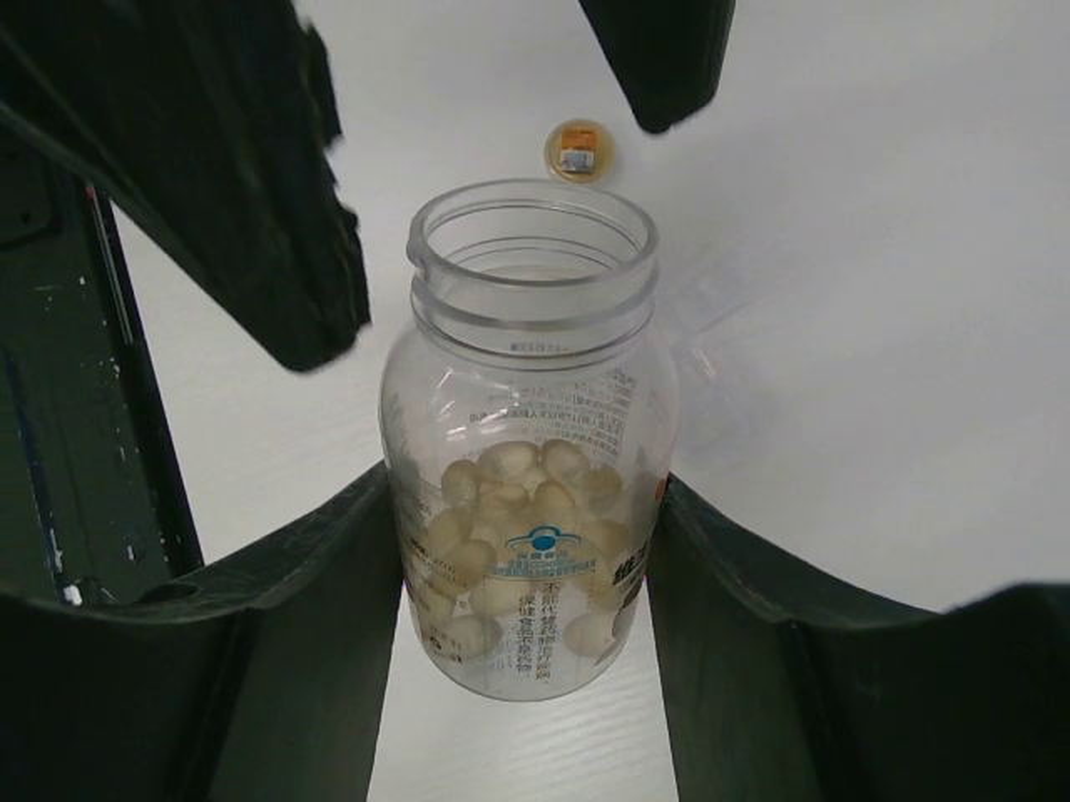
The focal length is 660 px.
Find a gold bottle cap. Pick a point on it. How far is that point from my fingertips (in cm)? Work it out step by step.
Where the fingertips would meet: at (525, 479), depth ≈ 14.9 cm
Gold bottle cap: at (580, 149), depth ≈ 35.8 cm
Ahead = object depth - fingertip depth = 35.8 - 14.9 = 20.9 cm
Right of the fingertips ≈ 2.7 cm
Down from the fingertips ≈ -15.5 cm
Total distance = √(ahead² + right² + down²) = √(20.9² + 2.7² + (-15.5)²) = 26.2 cm
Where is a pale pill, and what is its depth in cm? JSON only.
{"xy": [504, 460], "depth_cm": 9.0}
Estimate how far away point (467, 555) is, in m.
0.104
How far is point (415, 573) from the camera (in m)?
0.121
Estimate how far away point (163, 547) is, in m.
0.352
